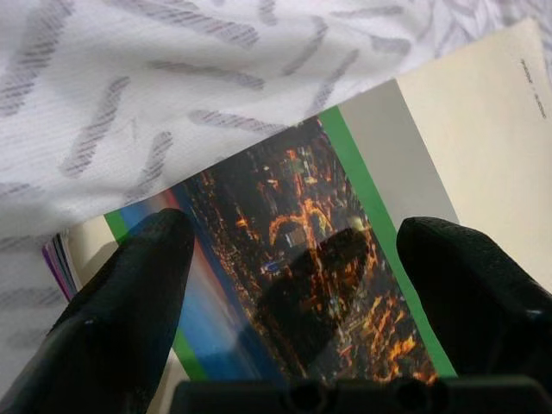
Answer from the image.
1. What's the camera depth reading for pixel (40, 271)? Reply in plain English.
By my estimate, pixel (40, 271) is 9 centimeters from the camera.
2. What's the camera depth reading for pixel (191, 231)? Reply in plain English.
By my estimate, pixel (191, 231) is 10 centimeters from the camera.
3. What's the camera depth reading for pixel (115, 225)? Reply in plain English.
By my estimate, pixel (115, 225) is 10 centimeters from the camera.
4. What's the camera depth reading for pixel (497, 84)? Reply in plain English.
By my estimate, pixel (497, 84) is 15 centimeters from the camera.
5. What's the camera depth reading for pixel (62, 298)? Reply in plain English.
By my estimate, pixel (62, 298) is 9 centimeters from the camera.
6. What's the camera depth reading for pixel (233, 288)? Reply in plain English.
By my estimate, pixel (233, 288) is 11 centimeters from the camera.
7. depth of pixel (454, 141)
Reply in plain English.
Relative to the camera, pixel (454, 141) sits at a depth of 14 centimeters.
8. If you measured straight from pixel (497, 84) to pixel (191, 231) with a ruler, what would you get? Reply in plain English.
Pixel (497, 84) and pixel (191, 231) sit about 15 centimeters from each other.
